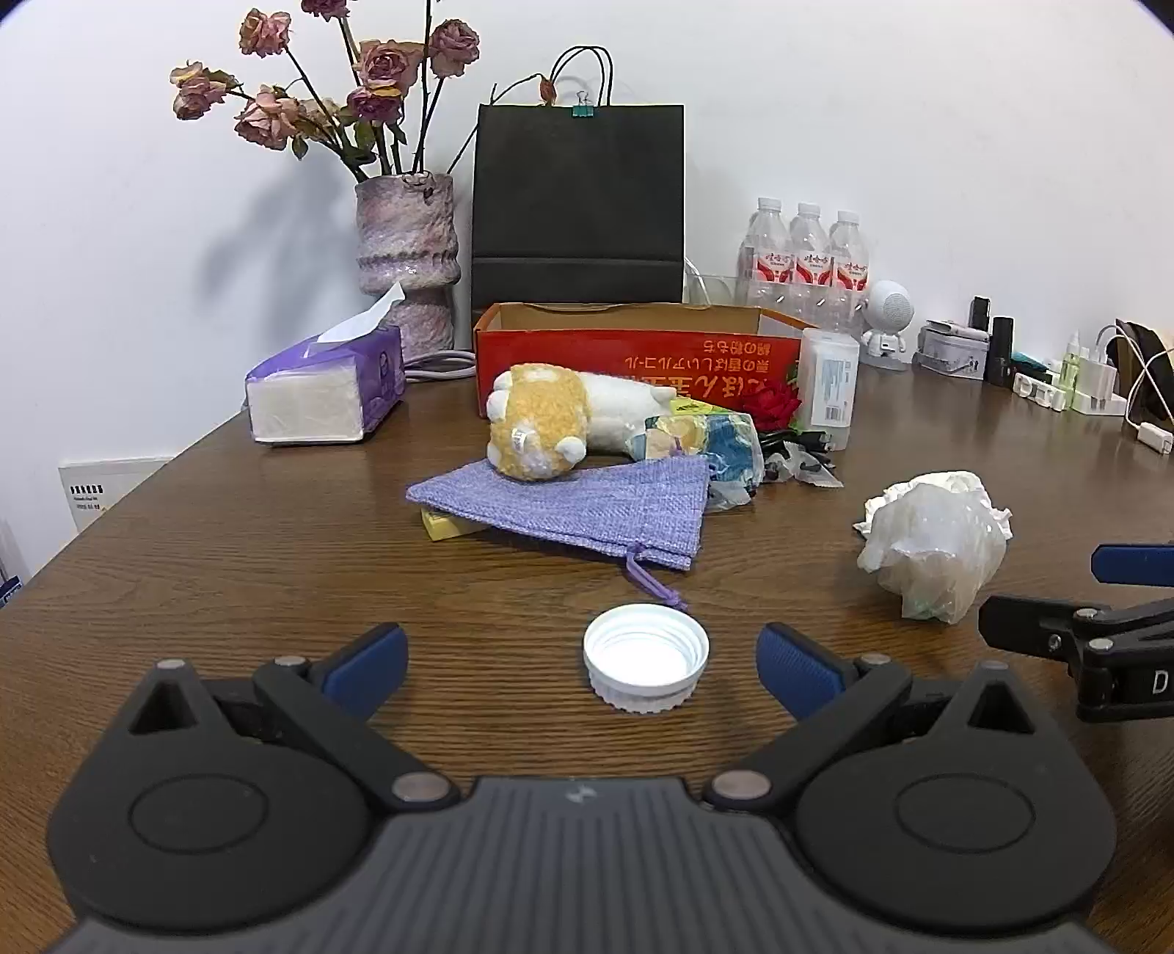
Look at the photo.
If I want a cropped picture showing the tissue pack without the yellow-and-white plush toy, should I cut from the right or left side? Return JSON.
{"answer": "right"}
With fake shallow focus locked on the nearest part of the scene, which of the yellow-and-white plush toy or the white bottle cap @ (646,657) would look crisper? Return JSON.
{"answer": "the white bottle cap"}
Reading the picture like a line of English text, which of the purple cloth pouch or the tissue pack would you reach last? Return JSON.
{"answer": "the purple cloth pouch"}
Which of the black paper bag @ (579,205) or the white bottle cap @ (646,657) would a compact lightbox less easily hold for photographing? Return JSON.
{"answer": "the black paper bag"}
